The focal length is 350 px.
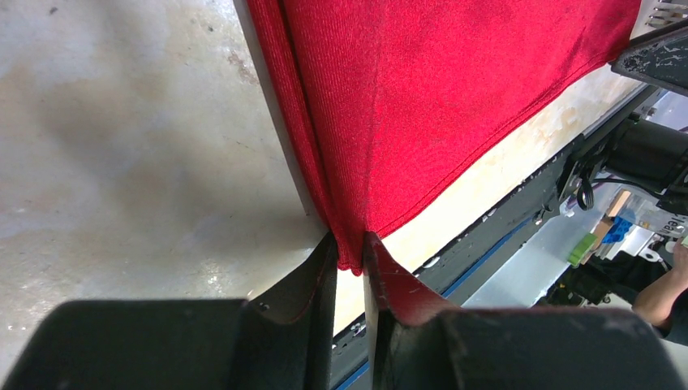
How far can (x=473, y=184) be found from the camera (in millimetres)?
223

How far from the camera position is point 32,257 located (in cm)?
7.9

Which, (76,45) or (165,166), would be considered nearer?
(76,45)

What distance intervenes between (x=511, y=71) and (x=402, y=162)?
0.08 metres

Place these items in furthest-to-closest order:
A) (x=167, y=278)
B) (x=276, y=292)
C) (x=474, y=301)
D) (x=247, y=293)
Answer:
(x=474, y=301) → (x=247, y=293) → (x=167, y=278) → (x=276, y=292)

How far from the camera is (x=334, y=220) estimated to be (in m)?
0.14

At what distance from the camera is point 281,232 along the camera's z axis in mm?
130

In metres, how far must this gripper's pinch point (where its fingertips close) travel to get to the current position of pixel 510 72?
0.12

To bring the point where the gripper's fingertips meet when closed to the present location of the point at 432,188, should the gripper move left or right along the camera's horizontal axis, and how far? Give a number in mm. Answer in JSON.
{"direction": "right", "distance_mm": 43}

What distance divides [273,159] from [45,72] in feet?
0.19

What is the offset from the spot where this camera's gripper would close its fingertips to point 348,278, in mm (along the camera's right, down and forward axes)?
(-1, 24, 32)

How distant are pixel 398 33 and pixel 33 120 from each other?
0.10 m

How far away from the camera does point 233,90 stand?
0.09 meters

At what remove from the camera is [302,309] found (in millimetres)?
70

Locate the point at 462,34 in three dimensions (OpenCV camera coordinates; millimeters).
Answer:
(44, -62, 135)

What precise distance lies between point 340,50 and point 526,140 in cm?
19.0

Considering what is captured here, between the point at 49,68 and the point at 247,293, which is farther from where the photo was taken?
the point at 247,293

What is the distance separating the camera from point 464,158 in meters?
0.19

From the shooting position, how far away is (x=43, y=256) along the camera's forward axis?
0.08 m

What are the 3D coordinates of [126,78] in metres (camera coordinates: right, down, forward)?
(-0.047, -0.024, 0.073)

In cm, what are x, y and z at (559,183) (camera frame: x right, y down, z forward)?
(21.0, -1.2, 34.8)

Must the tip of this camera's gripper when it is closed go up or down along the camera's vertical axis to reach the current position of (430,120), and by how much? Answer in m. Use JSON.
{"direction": "up", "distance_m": 0.051}

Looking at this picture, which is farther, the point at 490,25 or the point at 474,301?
the point at 474,301

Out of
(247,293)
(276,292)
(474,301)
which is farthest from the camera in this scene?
(474,301)

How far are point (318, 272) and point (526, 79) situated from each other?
16.0 centimetres

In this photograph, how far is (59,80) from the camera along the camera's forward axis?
0.217ft

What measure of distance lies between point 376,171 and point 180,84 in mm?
82
